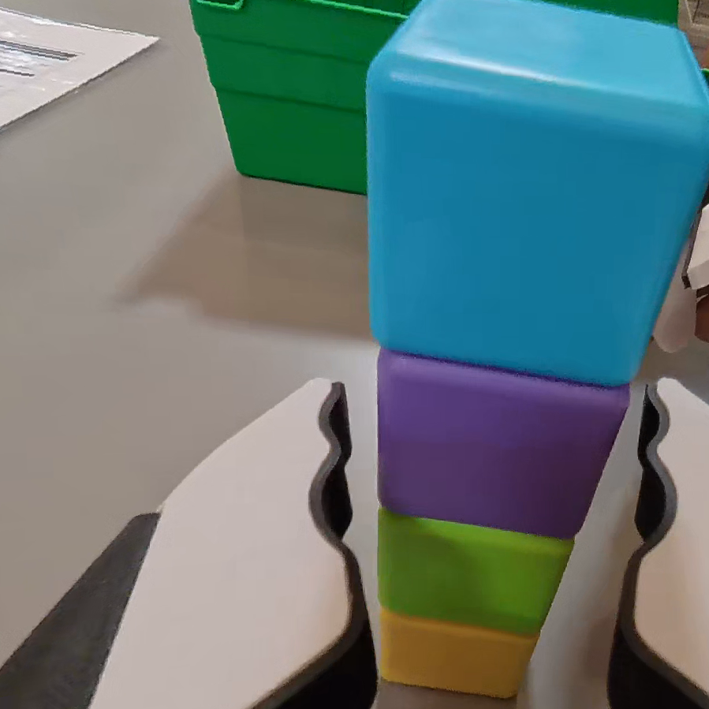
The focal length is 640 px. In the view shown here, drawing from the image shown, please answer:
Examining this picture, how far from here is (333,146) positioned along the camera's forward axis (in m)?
0.395

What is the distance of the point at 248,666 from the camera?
70 mm

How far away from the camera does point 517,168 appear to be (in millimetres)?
81

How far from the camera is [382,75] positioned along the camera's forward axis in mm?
83

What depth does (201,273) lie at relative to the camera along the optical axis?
0.349 meters

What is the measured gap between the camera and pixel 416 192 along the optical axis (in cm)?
8.7

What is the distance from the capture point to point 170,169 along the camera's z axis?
1.422ft

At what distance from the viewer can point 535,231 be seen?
0.279 ft
